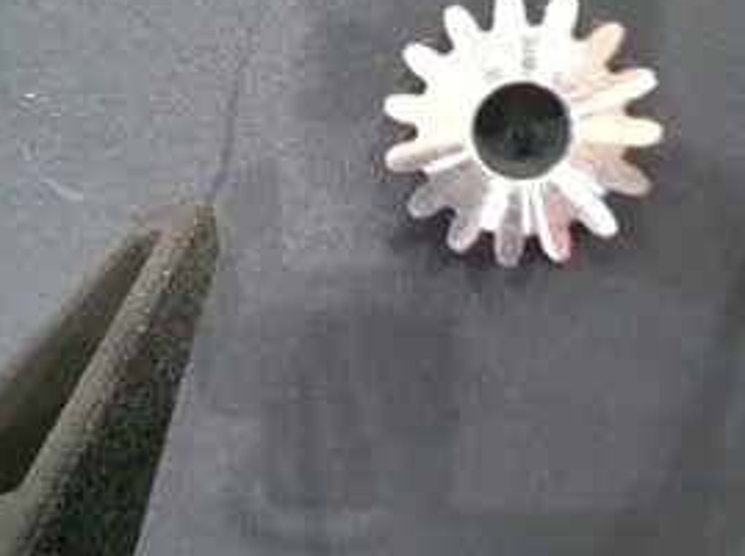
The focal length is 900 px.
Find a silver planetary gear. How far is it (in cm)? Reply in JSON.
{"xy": [524, 136], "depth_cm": 14.5}
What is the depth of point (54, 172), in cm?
16.6
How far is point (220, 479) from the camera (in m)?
0.184
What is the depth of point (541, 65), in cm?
13.5
